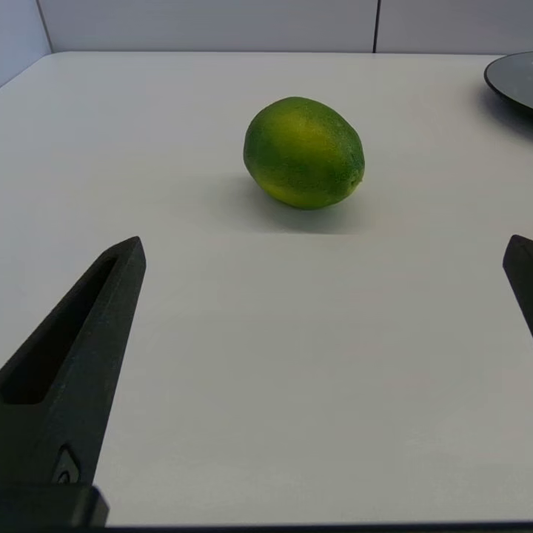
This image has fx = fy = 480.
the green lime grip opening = 7.4 cm
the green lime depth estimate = 28.3 cm
